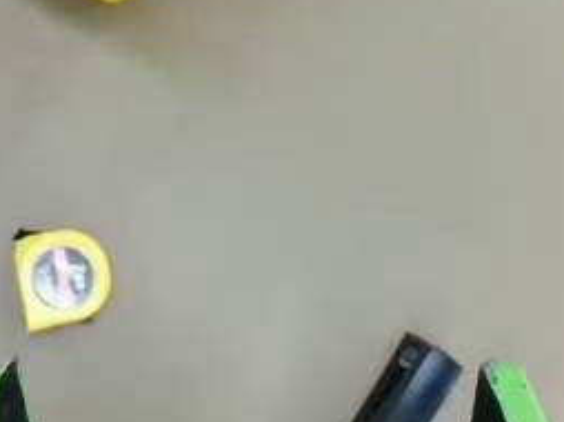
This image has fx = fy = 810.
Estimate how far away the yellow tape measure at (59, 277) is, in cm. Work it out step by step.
True size ≈ 5.9 cm
Opposite edges: (18, 283), (110, 270)
Size in pixels = √((110 − 18)² + (283 − 270)²) = 93 px
Depth = focal length × true size / size in pixels = 810 × 5.9 / 93 = 51.4 cm
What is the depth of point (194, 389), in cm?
50.3
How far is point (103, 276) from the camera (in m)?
0.494
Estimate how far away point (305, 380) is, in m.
0.513
